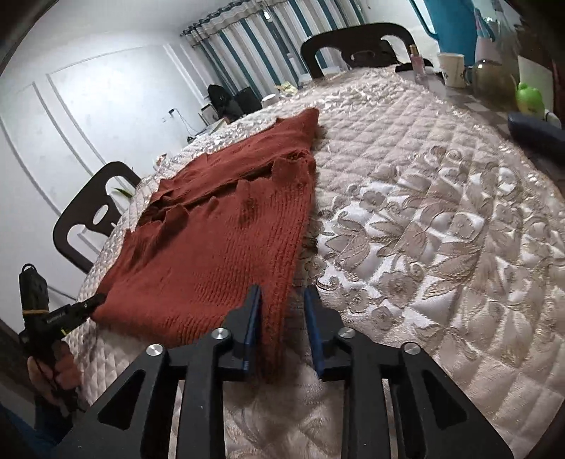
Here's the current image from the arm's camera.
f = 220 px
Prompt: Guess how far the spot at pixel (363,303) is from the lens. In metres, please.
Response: Approx. 0.115 metres.

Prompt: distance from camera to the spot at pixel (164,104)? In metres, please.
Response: Approx. 2.112 metres.

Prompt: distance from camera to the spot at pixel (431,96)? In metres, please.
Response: Approx. 0.236 metres.

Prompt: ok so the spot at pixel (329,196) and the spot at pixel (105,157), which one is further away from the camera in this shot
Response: The spot at pixel (105,157).

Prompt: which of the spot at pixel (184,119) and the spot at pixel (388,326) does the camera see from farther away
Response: The spot at pixel (184,119).

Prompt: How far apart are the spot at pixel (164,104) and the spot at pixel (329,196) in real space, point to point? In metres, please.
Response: Approx. 2.963 metres.

